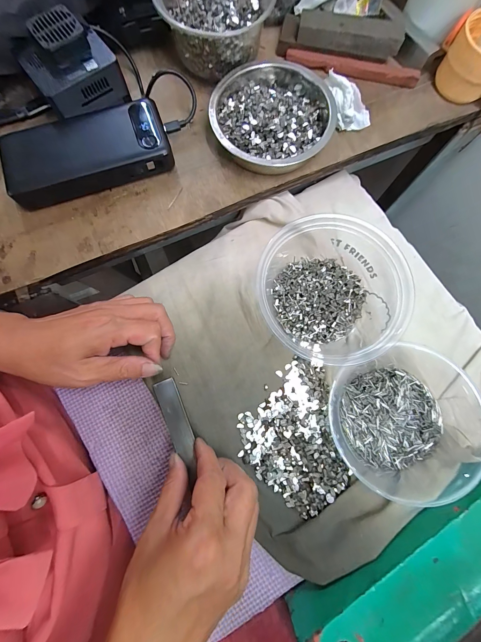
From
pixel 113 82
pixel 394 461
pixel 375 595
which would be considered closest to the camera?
pixel 375 595

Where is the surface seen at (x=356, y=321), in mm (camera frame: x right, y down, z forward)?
(120, 1, 285)

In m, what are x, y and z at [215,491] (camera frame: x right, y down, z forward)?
(-0.017, 0.115, 0.186)

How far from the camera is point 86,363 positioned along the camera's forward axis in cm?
21.3

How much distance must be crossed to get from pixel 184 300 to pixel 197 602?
225 millimetres

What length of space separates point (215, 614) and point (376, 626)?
0.394ft

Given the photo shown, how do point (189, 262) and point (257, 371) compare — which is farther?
point (189, 262)

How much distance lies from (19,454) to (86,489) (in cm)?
6.2

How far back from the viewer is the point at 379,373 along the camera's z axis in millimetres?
268

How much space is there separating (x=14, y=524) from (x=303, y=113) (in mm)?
429

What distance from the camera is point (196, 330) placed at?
0.280m

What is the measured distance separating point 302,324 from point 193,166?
200mm

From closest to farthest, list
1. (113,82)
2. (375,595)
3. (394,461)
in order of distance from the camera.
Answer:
(375,595)
(394,461)
(113,82)

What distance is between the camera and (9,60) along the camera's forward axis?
0.270 meters

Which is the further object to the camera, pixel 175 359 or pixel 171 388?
pixel 175 359

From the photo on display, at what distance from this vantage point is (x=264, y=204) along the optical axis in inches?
12.01

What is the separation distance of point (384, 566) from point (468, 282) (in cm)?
46.5

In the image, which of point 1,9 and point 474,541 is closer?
point 474,541

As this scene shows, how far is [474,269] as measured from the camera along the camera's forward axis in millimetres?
463

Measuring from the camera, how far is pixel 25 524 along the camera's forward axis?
0.205 m

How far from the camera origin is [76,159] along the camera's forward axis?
261 mm

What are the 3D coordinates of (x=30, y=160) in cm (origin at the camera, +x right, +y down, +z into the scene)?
(-19.6, -15.0, 25.8)

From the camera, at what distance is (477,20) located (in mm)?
277
